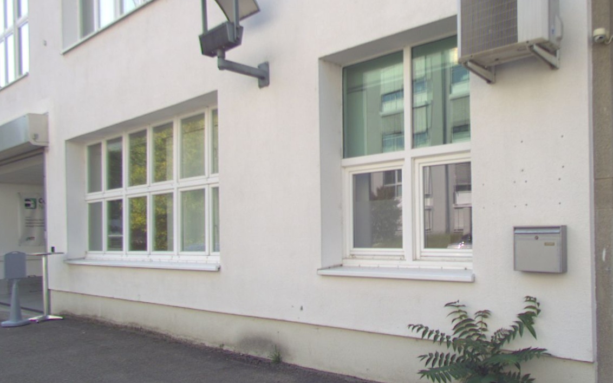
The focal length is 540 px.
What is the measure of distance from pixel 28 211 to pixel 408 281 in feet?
49.0

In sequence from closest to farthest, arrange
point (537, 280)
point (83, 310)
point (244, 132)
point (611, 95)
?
point (611, 95) → point (537, 280) → point (244, 132) → point (83, 310)

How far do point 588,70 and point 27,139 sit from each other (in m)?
9.99

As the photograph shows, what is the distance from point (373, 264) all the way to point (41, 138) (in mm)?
8108

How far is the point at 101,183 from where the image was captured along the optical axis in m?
10.7

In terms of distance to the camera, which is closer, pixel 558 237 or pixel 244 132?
pixel 558 237

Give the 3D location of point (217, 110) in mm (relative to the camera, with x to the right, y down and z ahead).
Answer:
(-1044, -943, 6787)

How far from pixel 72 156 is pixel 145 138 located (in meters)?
1.84

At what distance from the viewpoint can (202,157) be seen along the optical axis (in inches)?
320

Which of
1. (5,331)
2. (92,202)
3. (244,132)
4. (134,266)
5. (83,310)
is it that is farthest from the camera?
(92,202)

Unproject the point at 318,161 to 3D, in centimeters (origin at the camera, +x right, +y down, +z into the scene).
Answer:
(13, -29, 547)

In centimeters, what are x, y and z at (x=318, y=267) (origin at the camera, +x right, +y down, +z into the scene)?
(13, 74, 539)

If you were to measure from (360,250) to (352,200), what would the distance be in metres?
0.51

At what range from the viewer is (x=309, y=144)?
5597mm

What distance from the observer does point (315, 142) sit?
18.0 ft

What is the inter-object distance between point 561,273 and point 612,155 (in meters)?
0.86

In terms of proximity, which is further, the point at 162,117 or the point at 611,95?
the point at 162,117

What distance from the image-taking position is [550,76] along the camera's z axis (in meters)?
3.76

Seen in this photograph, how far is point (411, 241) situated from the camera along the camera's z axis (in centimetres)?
496

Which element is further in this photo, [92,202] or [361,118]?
[92,202]

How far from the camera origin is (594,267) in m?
3.43

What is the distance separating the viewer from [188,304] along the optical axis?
7127mm

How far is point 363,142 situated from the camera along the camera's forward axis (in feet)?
19.2
